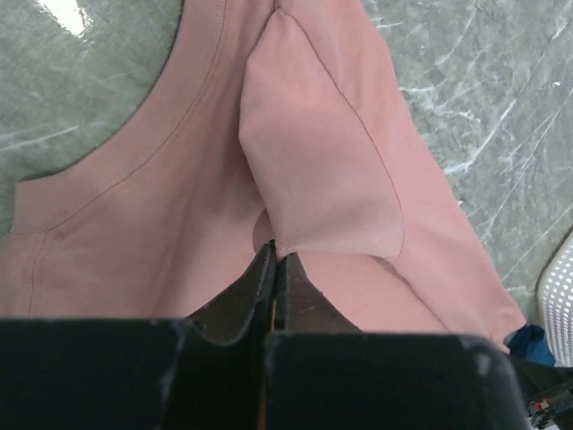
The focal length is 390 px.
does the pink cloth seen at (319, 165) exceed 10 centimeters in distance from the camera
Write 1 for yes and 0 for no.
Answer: 1
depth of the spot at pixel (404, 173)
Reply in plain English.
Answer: 32.2 centimeters or so.
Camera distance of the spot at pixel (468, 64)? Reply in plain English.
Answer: It's about 34.9 centimeters away.
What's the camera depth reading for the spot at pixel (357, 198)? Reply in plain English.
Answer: 22.8 centimeters.
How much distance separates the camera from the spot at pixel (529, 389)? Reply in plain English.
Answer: 52.0 centimeters from the camera.
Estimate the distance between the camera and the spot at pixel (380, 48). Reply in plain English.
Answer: The spot at pixel (380, 48) sits about 26.4 centimeters away.
